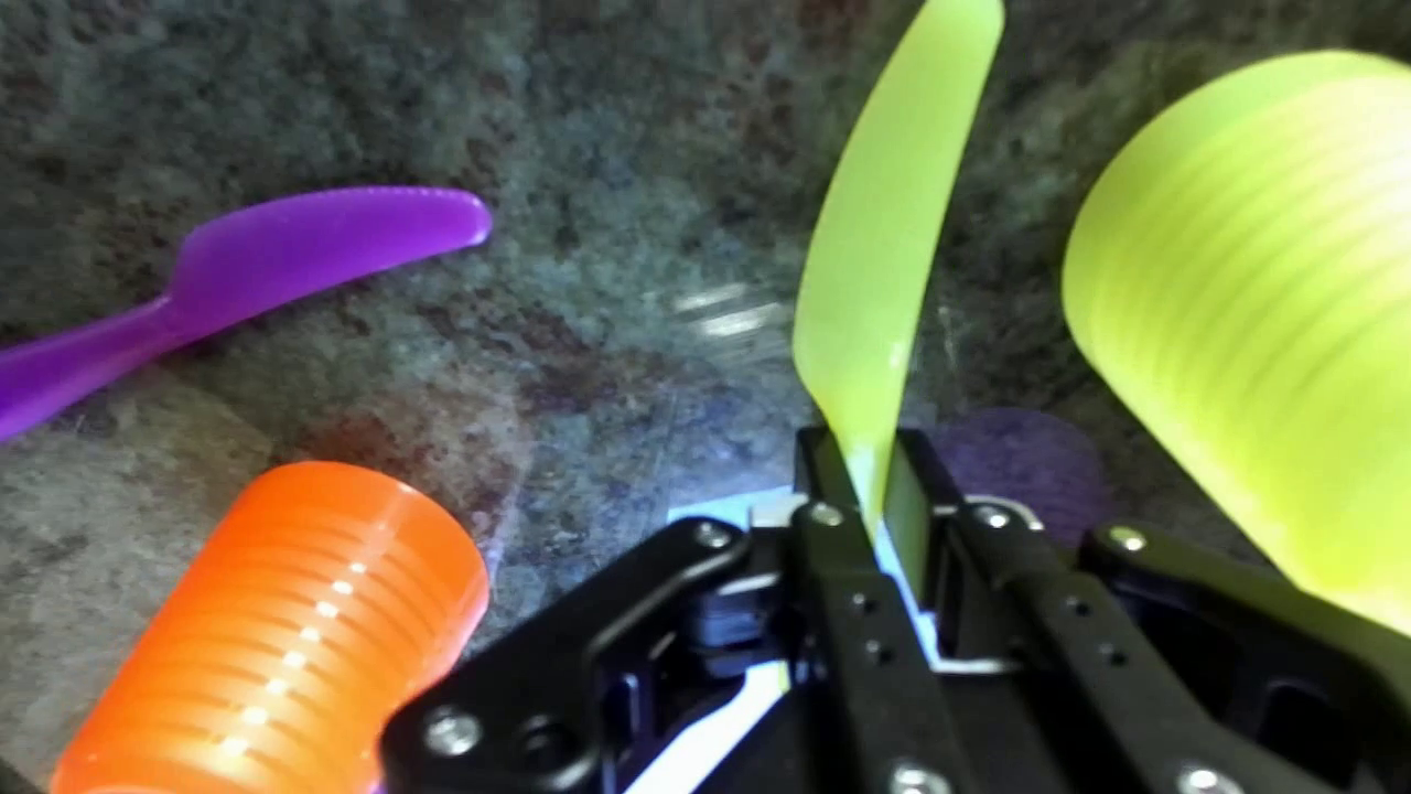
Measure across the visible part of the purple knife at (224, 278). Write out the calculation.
True size ≈ 2.3 cm
Opposite edges: (202, 224), (242, 320)
Apparent size = sqrt((242 - 202)^2 + (320 - 224)^2) = 104 px
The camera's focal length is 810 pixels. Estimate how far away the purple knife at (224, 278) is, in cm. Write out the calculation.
Depth = focal length * true size / apparent size = 810 * 2.3 / 104 = 17.9 cm
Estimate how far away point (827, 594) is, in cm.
10.0
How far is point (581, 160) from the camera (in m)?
0.168
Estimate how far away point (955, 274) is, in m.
0.174
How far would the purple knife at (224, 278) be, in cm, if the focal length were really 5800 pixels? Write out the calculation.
Depth = focal length * true size / apparent size = 5800 * 2.3 / 104 = 128.3 cm
